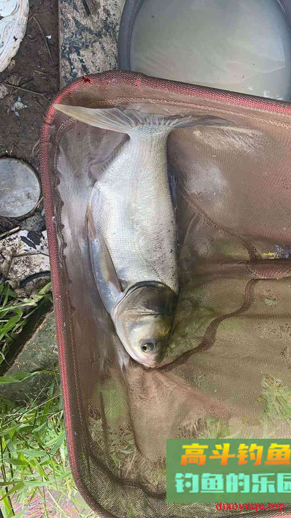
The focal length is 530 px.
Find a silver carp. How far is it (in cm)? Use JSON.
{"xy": [135, 227], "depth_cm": 109.7}
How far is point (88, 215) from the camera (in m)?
1.09
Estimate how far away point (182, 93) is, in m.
0.90
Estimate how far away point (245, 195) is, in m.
1.12
